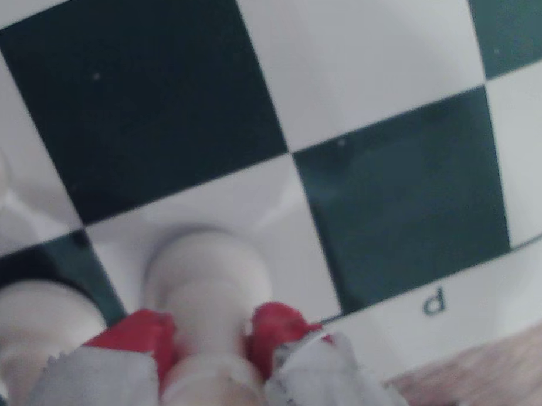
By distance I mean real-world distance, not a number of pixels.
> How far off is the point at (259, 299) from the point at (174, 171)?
approx. 1.0in
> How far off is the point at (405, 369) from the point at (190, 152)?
approx. 2.7in
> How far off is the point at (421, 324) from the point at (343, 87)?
approx. 2.1in
